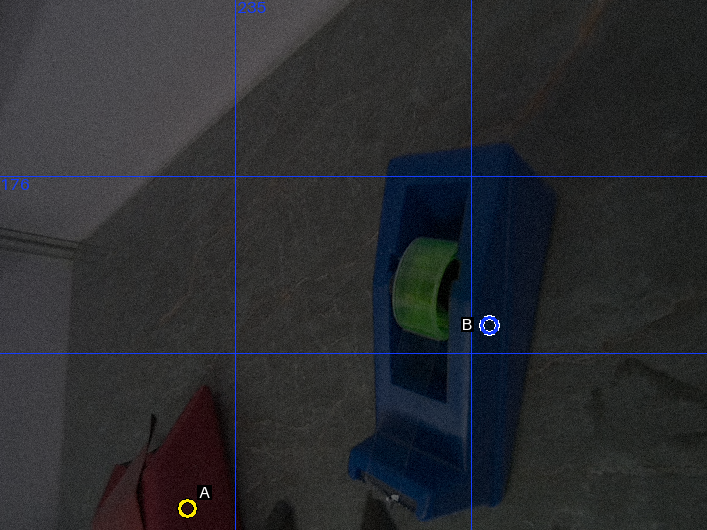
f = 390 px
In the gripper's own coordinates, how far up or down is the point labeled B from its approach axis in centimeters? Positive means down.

-0.5

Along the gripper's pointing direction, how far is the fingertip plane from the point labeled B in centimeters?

7.8

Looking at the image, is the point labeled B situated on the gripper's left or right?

right

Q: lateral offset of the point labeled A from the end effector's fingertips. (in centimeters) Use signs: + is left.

10.9

